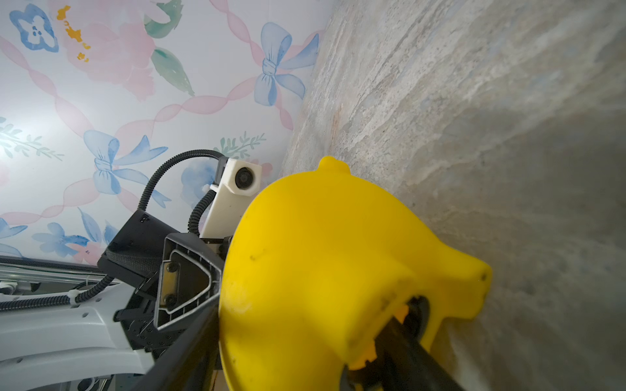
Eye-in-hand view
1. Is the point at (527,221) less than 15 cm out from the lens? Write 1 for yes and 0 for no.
1
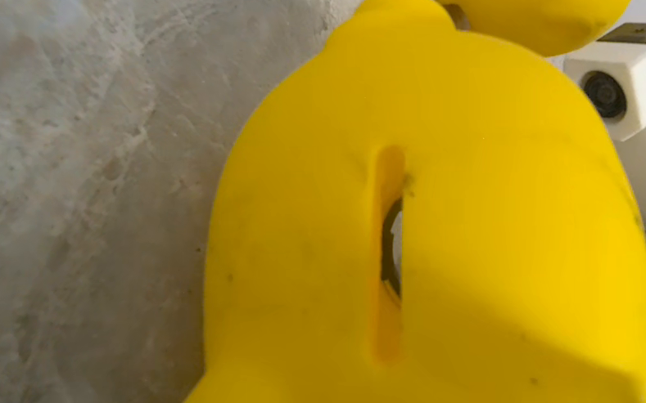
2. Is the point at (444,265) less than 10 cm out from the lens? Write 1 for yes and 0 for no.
1
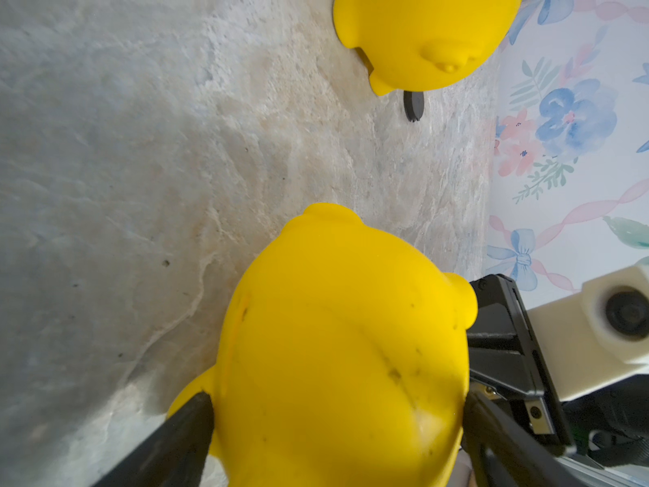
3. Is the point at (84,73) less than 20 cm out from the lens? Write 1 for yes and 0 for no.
1
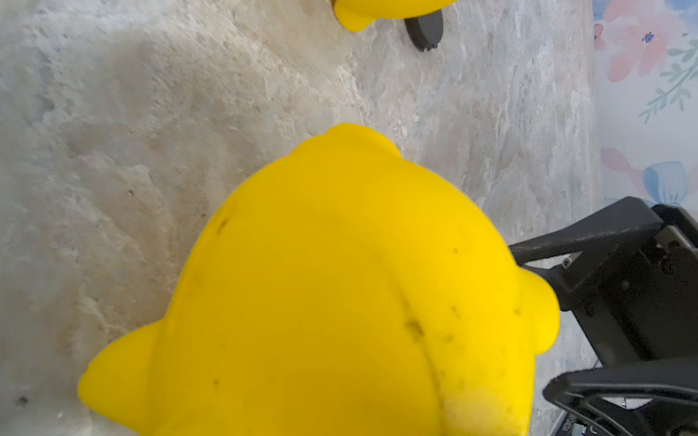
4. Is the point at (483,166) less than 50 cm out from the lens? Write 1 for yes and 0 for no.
1
